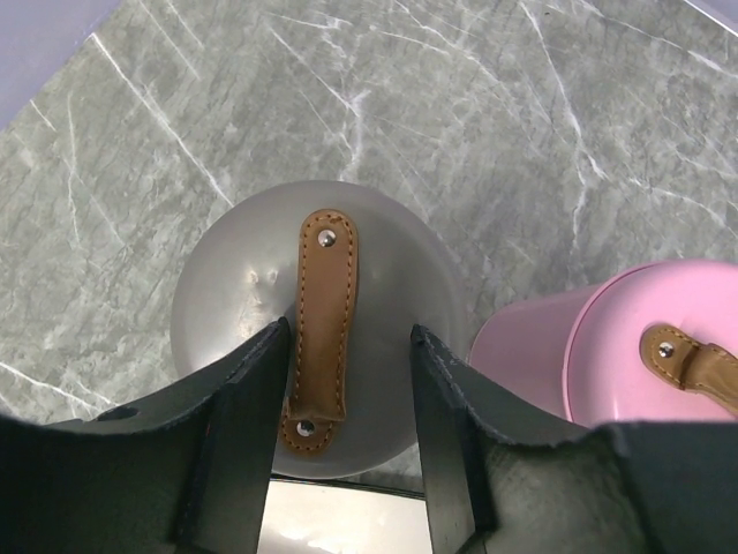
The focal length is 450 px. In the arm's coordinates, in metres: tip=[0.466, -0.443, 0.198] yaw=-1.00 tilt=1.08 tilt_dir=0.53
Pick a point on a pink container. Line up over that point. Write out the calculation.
Pink container: at (562, 351)
Where the gripper would land: (349, 333)
Gap right in the picture ≈ 0.091 m
Gap up in the picture ≈ -0.003 m
Picture right, in the arm's axes = (cos(yaw), sin(yaw)) = (cos(-1.00), sin(-1.00)) = (0.540, -0.841)
Picture up, in the arm's axes = (-sin(yaw), cos(yaw)) = (0.841, 0.540)
Move = gap right · picture right + gap up · picture up = 0.091 · (0.540, -0.841) + (-0.003) · (0.841, 0.540) = (0.047, -0.078) m
New position = tip + move = (0.466, -0.443) + (0.047, -0.078) = (0.513, -0.521) m
Length of the move = √(0.047² + (-0.078)²) = 0.091 m
Lined up before moving (within 0.02 m)? 0.091 ≥ 0.02, so no
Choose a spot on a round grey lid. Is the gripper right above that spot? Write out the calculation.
Round grey lid: at (236, 285)
Where the gripper would land: (349, 333)
Gap right in the picture ≈ -0.039 m
Gap up in the picture ≈ 0.015 m
Picture right, in the arm's axes = (cos(yaw), sin(yaw)) = (cos(-1.00), sin(-1.00)) = (0.540, -0.841)
Picture up, in the arm's axes = (-sin(yaw), cos(yaw)) = (0.841, 0.540)
Move = gap right · picture right + gap up · picture up = -0.039 · (0.540, -0.841) + 0.015 · (0.841, 0.540) = (-0.008, 0.041) m
New position = tip + move = (0.466, -0.443) + (-0.008, 0.041) = (0.458, -0.402) m
Length of the move = √((-0.008)² + 0.041²) = 0.042 m
Lined up (within 0.02 m)? 0.042 ≥ 0.02, so no
